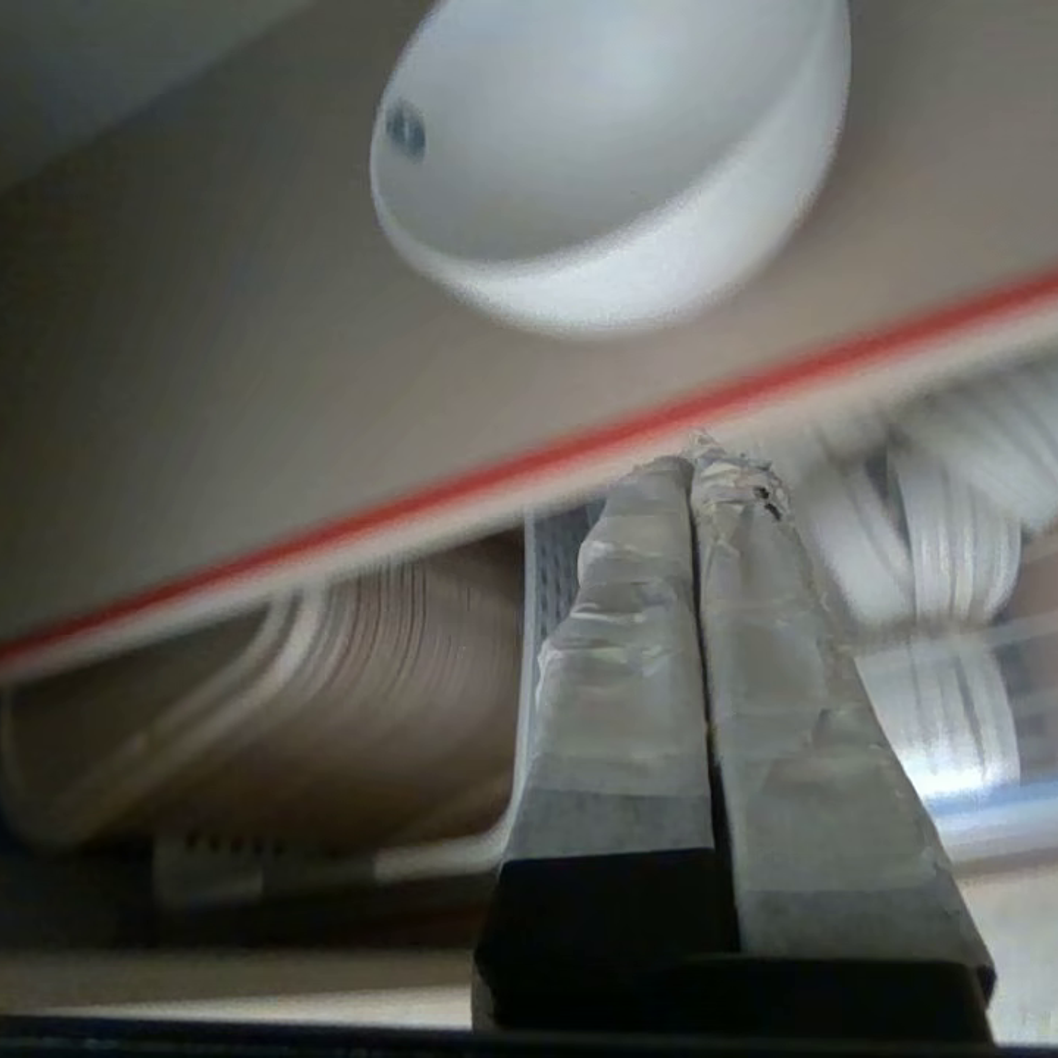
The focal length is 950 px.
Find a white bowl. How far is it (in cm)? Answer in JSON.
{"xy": [603, 137], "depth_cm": 25.9}
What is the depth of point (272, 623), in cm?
41.1
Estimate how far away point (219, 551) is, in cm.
31.4
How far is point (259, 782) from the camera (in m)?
0.459
